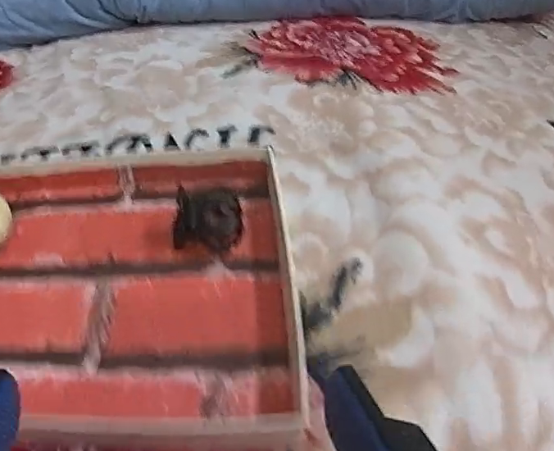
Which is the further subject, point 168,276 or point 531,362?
point 168,276

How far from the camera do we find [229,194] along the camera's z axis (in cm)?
34.9

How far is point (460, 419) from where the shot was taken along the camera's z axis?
0.844 feet

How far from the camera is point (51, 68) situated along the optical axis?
2.015ft

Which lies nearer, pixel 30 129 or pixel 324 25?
pixel 30 129

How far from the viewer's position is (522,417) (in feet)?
0.831

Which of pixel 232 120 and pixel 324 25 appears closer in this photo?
pixel 232 120

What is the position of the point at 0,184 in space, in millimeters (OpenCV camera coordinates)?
(-239, -37, 392)

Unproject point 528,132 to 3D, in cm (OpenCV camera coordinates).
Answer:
(27.3, -9.7, 48.7)

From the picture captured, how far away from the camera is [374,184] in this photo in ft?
1.343

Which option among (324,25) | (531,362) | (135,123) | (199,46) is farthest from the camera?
(324,25)

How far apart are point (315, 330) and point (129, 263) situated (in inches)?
5.38

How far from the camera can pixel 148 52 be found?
640mm

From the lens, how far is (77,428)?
0.700ft

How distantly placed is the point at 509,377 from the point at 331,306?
12.5 cm

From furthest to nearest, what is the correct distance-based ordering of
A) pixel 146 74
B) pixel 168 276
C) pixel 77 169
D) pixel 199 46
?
1. pixel 199 46
2. pixel 146 74
3. pixel 77 169
4. pixel 168 276

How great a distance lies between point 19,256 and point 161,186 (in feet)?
0.423

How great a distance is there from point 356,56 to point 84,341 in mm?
491

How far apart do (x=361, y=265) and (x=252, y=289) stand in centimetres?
7.9

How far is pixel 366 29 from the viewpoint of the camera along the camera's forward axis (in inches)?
27.40

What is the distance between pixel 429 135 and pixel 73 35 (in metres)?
0.556

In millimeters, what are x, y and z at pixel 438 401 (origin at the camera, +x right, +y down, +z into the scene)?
(96, 98, 267)

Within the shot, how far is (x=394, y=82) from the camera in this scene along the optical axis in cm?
55.7
